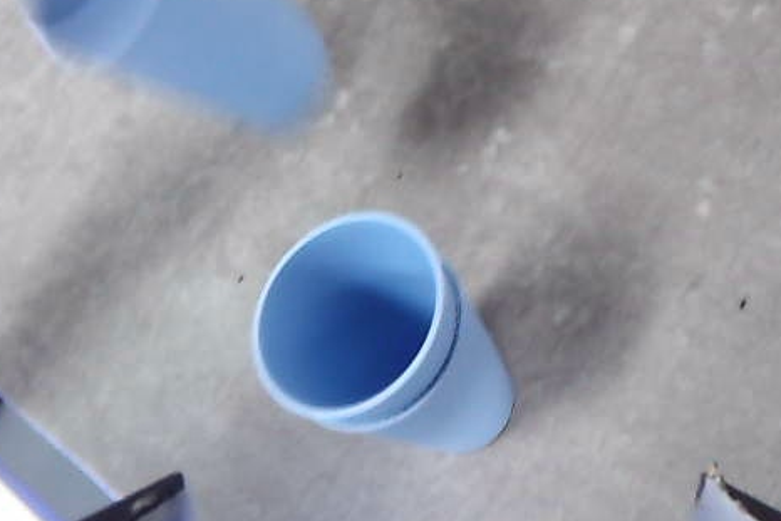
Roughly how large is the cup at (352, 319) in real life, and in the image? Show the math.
Physical span ≈ 10.5 cm
Opposite edges: (258, 303), (493, 345)
Span in the image = √((493 − 258)² + (345 − 303)²) = 239 px
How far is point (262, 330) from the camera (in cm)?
29.9
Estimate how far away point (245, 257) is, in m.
0.490
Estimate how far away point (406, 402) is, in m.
0.281
